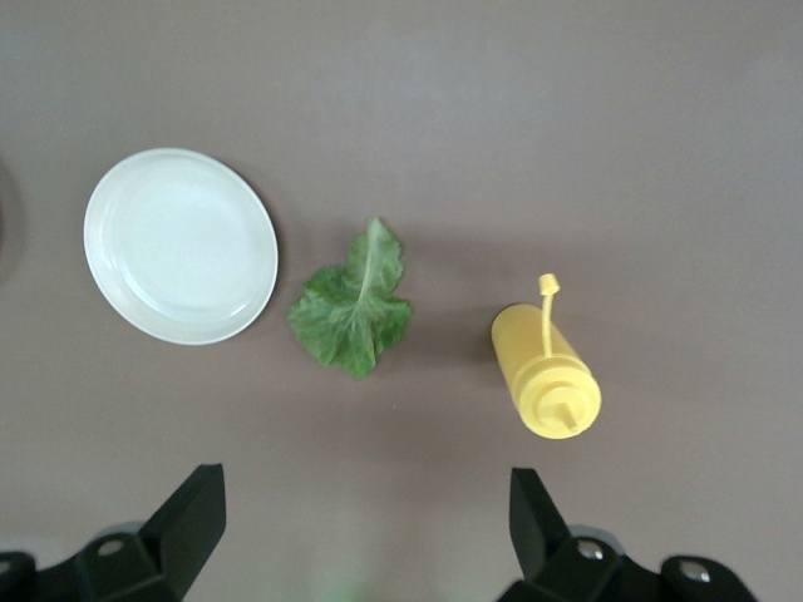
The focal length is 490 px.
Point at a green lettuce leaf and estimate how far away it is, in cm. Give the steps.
Pixel: (355, 307)
Opposite edges: (310, 354), (404, 261)
Apparent span = √((404 - 310)² + (354 - 261)²) = 132 px
Physical span ≈ 14.4 cm
Depth = focal length × physical span / apparent span = 490 × 14.4 / 132 = 53.5 cm
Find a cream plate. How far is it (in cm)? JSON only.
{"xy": [181, 243], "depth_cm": 50.6}
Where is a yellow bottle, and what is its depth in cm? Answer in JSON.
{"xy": [545, 370], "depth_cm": 36.2}
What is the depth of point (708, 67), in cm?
44.1
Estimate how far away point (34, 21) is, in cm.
45.5
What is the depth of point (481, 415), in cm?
55.3
